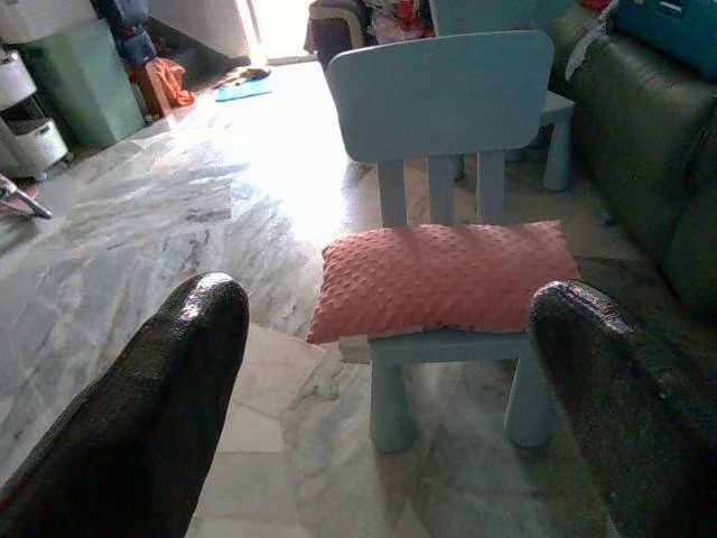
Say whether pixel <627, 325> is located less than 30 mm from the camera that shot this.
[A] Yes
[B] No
B
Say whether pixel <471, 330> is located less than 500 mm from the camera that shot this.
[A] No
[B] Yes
A
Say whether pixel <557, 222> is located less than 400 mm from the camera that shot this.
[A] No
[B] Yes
A
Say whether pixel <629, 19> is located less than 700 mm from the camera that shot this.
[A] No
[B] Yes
A
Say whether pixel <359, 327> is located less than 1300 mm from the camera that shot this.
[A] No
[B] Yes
B
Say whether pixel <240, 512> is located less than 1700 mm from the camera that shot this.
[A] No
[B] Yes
B
